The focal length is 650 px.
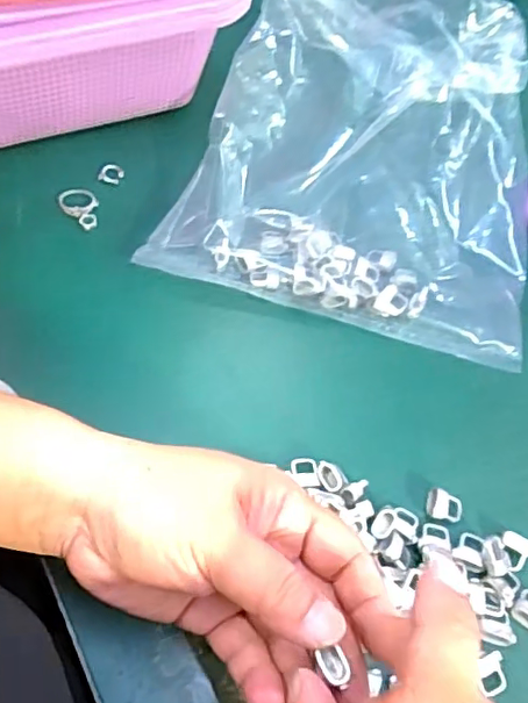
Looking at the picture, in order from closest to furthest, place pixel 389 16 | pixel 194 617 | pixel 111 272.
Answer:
pixel 194 617, pixel 111 272, pixel 389 16

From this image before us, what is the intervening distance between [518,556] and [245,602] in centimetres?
15.8

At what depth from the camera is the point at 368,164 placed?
0.43m

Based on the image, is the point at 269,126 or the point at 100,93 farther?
the point at 269,126

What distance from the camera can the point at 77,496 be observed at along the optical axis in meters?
0.22

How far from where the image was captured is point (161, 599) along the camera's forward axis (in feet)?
0.77

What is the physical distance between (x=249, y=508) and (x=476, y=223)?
0.843ft

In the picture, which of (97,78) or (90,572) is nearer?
(90,572)

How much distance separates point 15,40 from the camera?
33.5 centimetres

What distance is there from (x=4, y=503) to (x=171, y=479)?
0.209 feet

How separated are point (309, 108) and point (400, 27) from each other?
0.219ft

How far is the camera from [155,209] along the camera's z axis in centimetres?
39.8

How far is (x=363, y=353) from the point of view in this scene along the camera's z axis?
1.214ft

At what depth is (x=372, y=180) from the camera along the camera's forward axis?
1.386 ft

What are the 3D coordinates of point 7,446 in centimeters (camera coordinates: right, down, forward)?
(-9.5, 3.5, 22.7)

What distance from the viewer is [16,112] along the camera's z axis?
1.253ft

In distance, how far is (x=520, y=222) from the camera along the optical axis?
0.41 metres

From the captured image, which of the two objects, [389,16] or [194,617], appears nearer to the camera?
[194,617]

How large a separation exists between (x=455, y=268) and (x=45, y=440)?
264 millimetres

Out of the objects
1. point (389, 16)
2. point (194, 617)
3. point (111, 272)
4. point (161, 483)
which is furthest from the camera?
point (389, 16)

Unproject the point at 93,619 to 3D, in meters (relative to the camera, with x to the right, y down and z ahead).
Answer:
(-0.075, 0.118, 0.268)

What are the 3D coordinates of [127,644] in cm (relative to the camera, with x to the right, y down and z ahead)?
(-5.9, 12.7, 26.4)

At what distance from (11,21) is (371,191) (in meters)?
0.22
